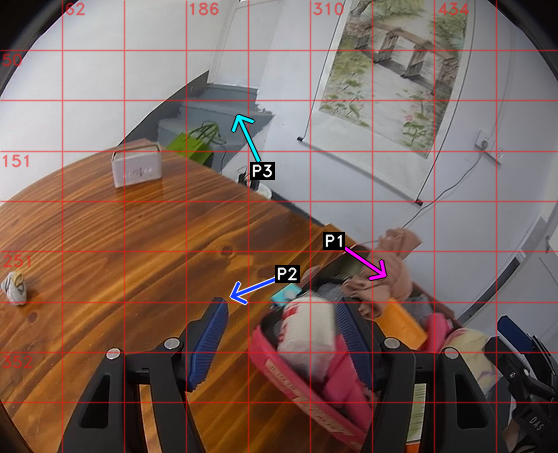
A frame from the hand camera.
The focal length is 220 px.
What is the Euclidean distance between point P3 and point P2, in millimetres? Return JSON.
{"result_mm": 1296}
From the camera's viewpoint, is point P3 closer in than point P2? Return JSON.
{"result": false}
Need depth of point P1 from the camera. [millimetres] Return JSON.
{"result_mm": 186}
